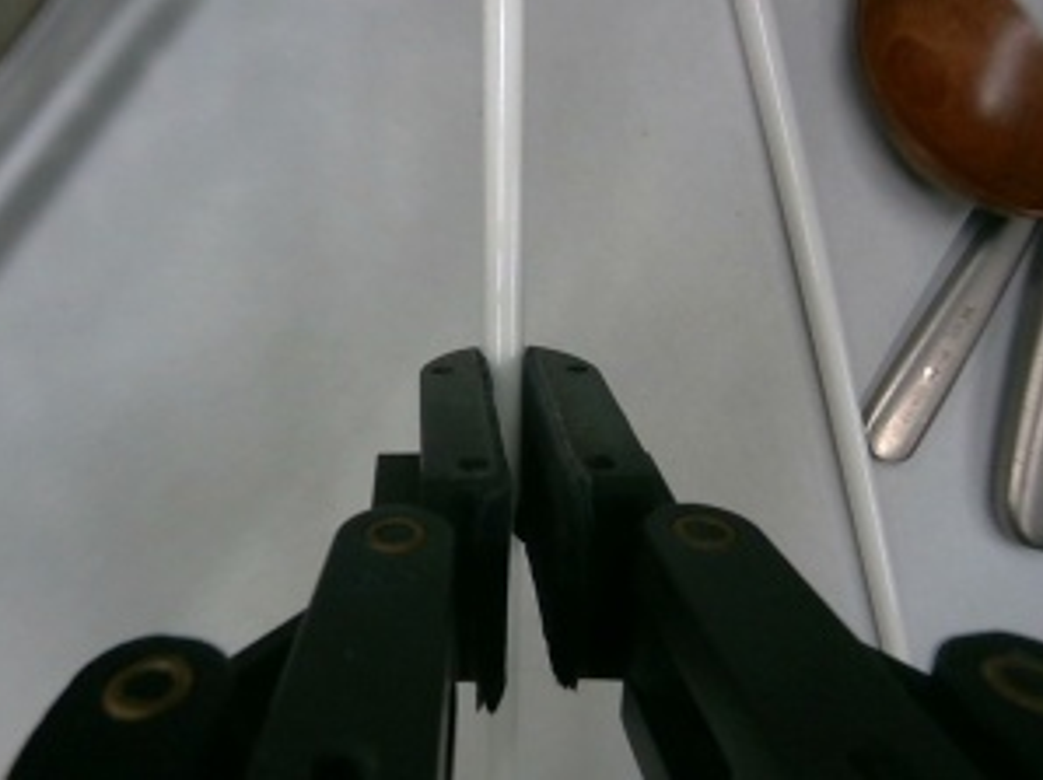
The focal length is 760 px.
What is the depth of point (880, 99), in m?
0.157
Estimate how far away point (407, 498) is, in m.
0.085
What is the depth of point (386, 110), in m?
0.157
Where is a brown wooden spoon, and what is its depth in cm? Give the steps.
Position in the image: (978, 103)
Edge pixels: (885, 128), (1039, 30)
Size in pixels = √((1039 − 885)² + (128 − 30)²) = 183 px
True size ≈ 3.6 cm
Depth = focal length × true size ÷ size in pixels = 760 × 3.6 ÷ 183 = 15.0 cm
